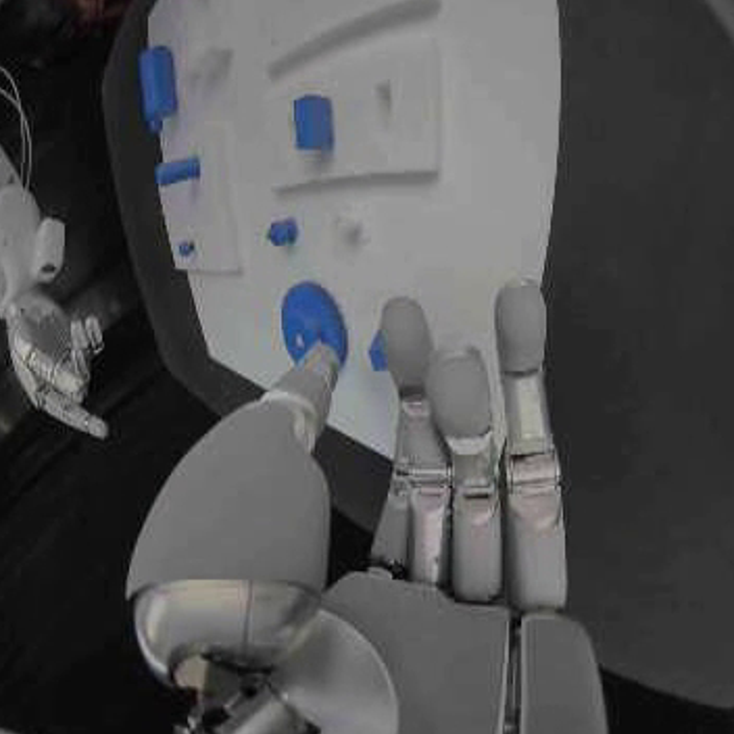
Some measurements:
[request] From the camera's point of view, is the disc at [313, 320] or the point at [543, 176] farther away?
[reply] disc at [313, 320]
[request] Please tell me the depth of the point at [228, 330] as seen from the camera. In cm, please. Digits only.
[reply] 29.6
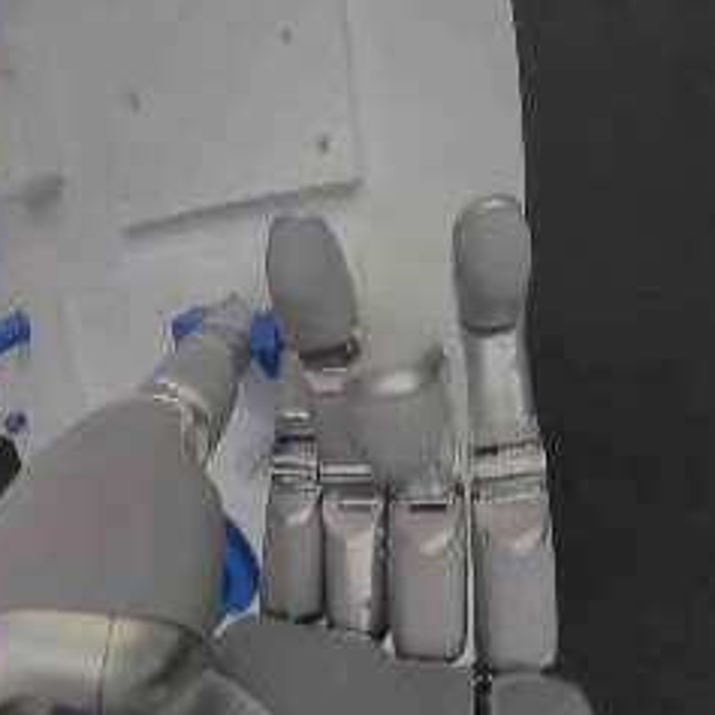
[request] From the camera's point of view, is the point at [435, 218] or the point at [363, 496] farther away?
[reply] point at [435, 218]
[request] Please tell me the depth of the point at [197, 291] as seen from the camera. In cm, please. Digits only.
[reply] 15.1
